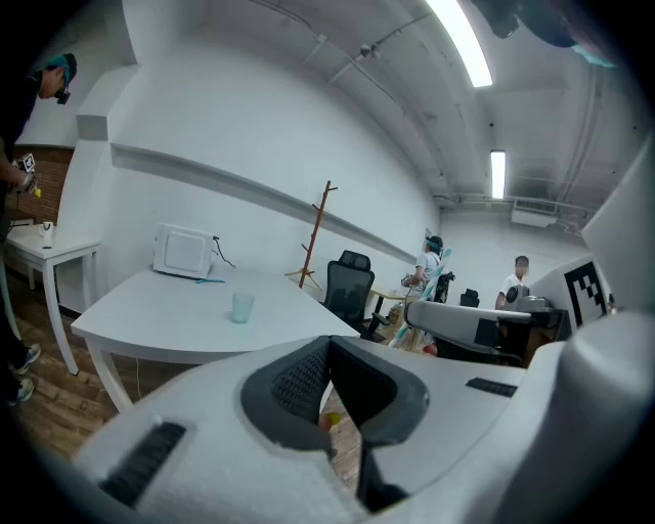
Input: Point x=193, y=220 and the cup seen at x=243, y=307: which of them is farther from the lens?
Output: In this photo, of point x=193, y=220 and the cup seen at x=243, y=307, the more distant one is point x=193, y=220.
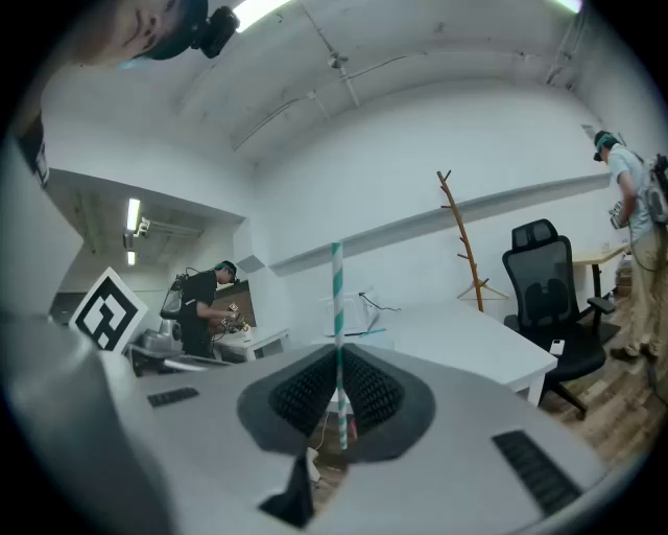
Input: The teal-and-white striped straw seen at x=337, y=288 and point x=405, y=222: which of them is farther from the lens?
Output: In this photo, of the teal-and-white striped straw seen at x=337, y=288 and point x=405, y=222, the more distant one is point x=405, y=222.
